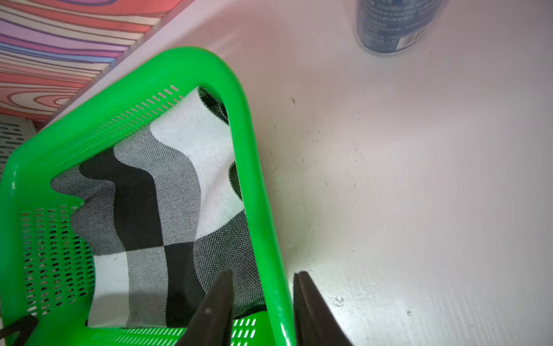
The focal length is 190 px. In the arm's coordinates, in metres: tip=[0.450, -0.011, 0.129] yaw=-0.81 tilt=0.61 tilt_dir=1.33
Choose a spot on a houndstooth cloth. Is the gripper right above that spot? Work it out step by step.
Houndstooth cloth: at (160, 219)
Going straight down, the gripper lands at: (281, 267)
Gap right in the image ~ -0.178 m
Gap up in the image ~ 0.002 m
Image right, in the arm's axes = (cos(yaw), sin(yaw)) = (cos(-0.81), sin(-0.81)) = (0.689, -0.724)
Image up, in the arm's axes = (-sin(yaw), cos(yaw)) = (0.724, 0.689)
Move = gap right * image right + gap up * image up = -0.178 * (0.689, -0.724) + 0.002 * (0.724, 0.689) = (-0.121, 0.130) m
Goal = tip + move = (0.450, -0.011) + (-0.121, 0.130) = (0.329, 0.119) m
Length of the move = sqrt((-0.121)**2 + 0.130**2) = 0.178 m
Lined up (within 0.02 m)? 0.178 >= 0.02, so no
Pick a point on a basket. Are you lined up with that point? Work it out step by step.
Basket: at (47, 261)
Going straight down, the gripper lands at: (281, 267)
Gap right in the image ~ -0.359 m
Gap up in the image ~ -0.061 m (as if seen from straight overhead; perspective puts the point's pixel above the landing spot)
Image right, in the arm's axes = (cos(yaw), sin(yaw)) = (cos(-0.81), sin(-0.81)) = (0.689, -0.724)
Image up, in the arm's axes = (-sin(yaw), cos(yaw)) = (0.724, 0.689)
Move = gap right * image right + gap up * image up = -0.359 * (0.689, -0.724) + (-0.061) * (0.724, 0.689) = (-0.292, 0.218) m
Goal = tip + move = (0.450, -0.011) + (-0.292, 0.218) = (0.158, 0.207) m
Length of the move = sqrt((-0.292)**2 + 0.218**2) = 0.364 m
Lined up (within 0.02 m)? 0.364 >= 0.02, so no
